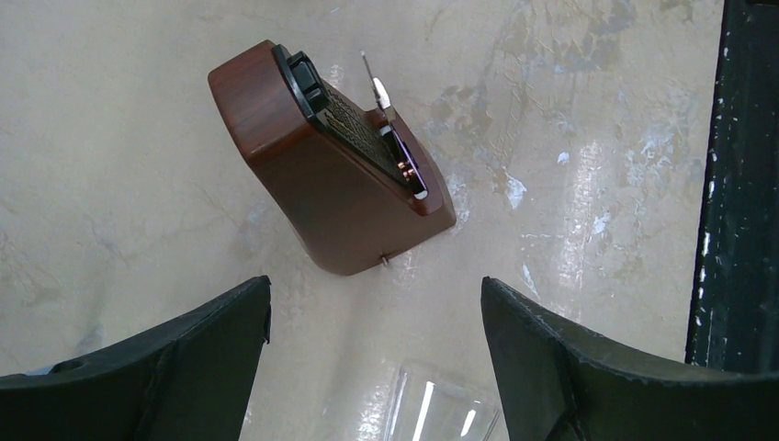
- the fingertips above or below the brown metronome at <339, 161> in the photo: below
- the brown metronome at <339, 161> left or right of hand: left
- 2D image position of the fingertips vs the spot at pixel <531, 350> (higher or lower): higher
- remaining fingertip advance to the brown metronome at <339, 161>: 3.6 cm
